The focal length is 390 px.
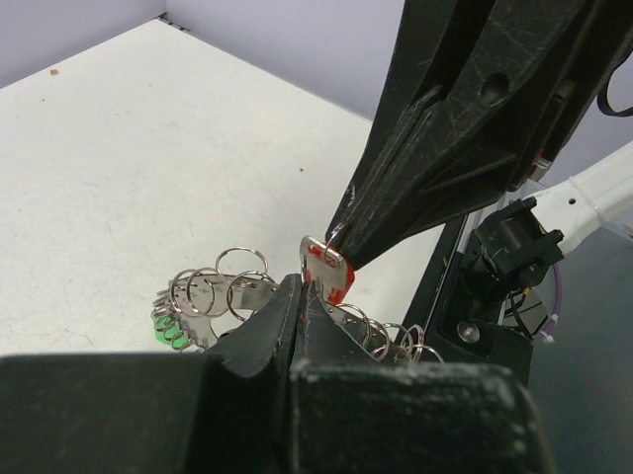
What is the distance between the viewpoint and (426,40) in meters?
0.13

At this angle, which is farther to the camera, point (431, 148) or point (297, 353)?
point (431, 148)

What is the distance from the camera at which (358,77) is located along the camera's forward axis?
733 mm

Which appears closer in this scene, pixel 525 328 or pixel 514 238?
pixel 514 238

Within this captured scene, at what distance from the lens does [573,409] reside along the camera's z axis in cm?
46.2

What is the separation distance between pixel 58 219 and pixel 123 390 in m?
0.55

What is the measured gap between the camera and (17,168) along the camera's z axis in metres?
0.52

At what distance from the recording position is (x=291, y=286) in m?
0.13

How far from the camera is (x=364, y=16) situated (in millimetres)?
656

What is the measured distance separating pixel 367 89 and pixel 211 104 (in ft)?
0.96

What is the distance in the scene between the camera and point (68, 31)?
0.66 m

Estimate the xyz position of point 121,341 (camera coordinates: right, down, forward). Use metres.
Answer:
(-0.206, 0.107, 0.412)

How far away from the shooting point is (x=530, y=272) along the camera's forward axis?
43.0cm

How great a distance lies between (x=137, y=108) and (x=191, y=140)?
0.11 metres

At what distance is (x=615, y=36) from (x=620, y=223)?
708 millimetres

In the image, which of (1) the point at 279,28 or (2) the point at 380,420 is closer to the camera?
(2) the point at 380,420

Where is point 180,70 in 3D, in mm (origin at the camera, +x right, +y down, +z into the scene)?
(-245, -312, 706)

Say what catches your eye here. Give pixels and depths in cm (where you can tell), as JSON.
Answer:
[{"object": "red-headed key", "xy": [329, 269], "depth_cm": 15.6}, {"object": "green key", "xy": [168, 335]}, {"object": "keyring", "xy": [223, 286]}]
